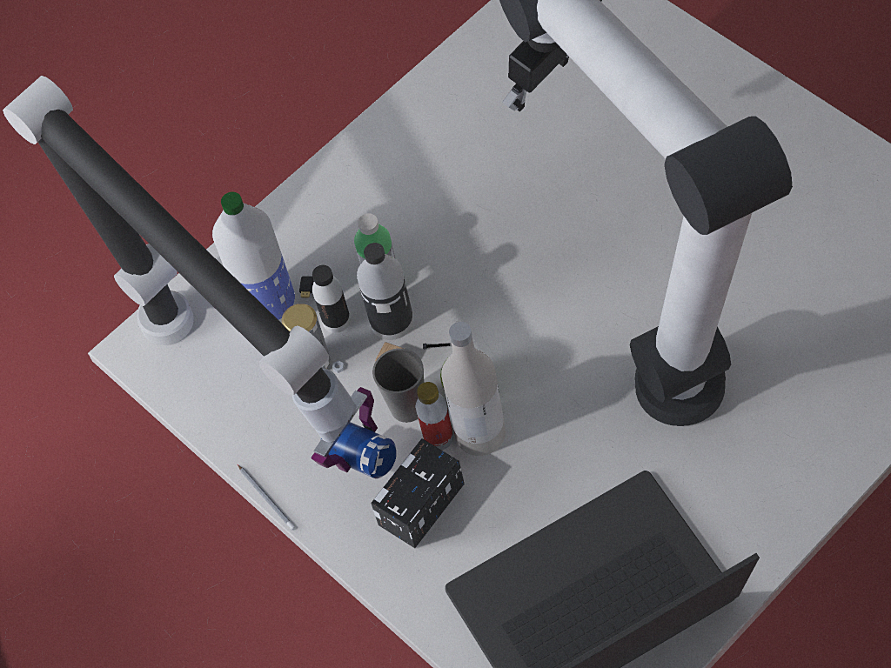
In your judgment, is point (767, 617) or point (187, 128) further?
point (187, 128)

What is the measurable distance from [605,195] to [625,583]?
2.200 feet

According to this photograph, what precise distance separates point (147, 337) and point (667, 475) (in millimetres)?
838

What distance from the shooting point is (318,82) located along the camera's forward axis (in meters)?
3.95

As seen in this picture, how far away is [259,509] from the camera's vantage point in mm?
2798

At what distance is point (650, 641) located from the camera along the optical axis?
254.2 cm

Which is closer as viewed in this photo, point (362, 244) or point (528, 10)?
point (528, 10)

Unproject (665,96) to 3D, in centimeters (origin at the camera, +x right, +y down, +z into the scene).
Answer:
(26.1, -28.2, 224.1)

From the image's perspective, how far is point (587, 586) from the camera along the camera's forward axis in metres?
2.65

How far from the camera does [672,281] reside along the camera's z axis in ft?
8.03

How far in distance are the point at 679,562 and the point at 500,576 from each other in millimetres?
254

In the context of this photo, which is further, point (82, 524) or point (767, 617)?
point (82, 524)

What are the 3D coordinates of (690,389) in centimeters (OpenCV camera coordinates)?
(35.6, 8.0, 273.9)

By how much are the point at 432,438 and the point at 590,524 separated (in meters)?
0.26

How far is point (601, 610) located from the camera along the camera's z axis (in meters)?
2.63

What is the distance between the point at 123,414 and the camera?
3.59 meters

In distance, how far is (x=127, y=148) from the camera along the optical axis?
3916 mm
